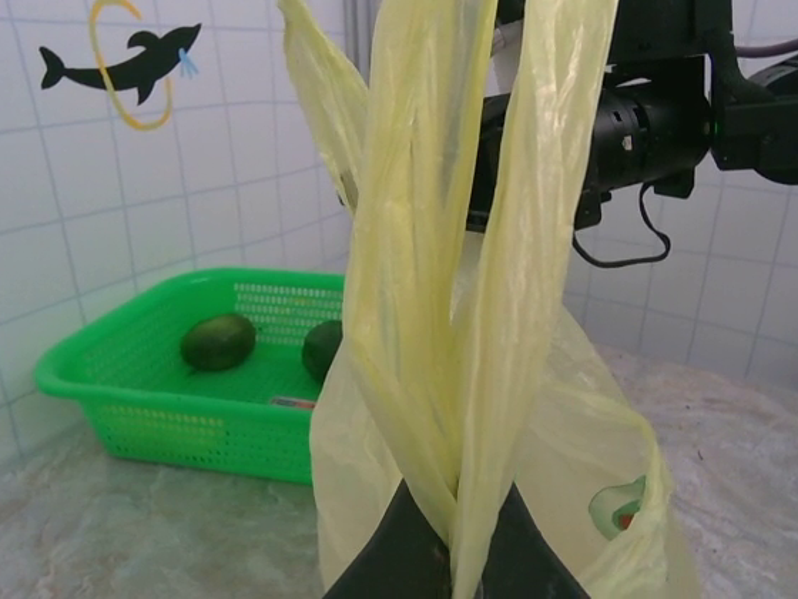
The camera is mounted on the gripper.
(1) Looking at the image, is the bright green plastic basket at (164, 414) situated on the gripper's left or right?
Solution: left
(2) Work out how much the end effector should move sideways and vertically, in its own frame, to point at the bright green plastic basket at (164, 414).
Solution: left: 0.227 metres / down: 0.238 metres
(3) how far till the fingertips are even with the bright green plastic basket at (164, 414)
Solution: 0.263 metres
